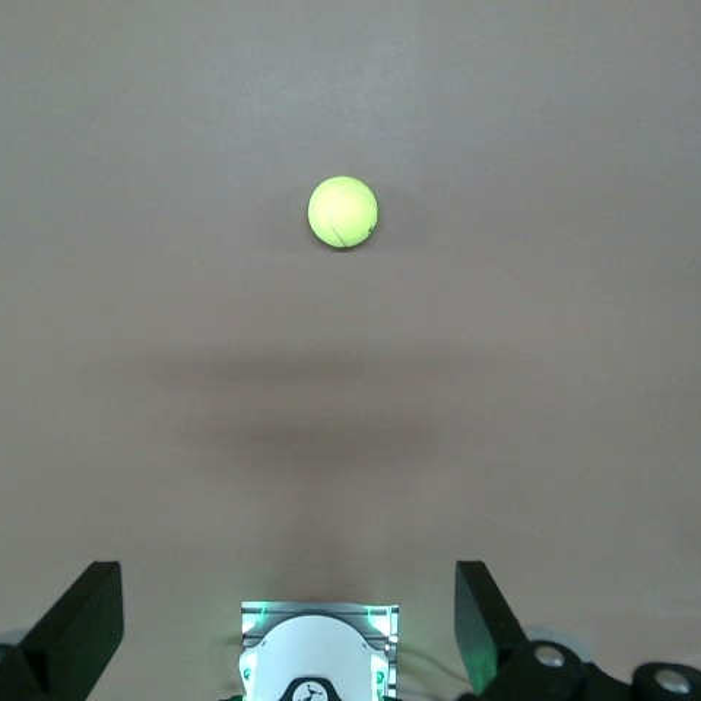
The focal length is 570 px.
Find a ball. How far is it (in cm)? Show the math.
Pixel: (342, 212)
Edges: (312, 192), (371, 231)
Size in the image = √((371 − 312)² + (231 − 192)²) = 71 px
True size ≈ 6.5 cm
Depth = focal length × true size / size in the image = 570 × 6.5 / 71 = 52.2 cm
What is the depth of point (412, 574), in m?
0.678
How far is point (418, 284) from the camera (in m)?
0.587
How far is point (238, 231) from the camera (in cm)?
57.5
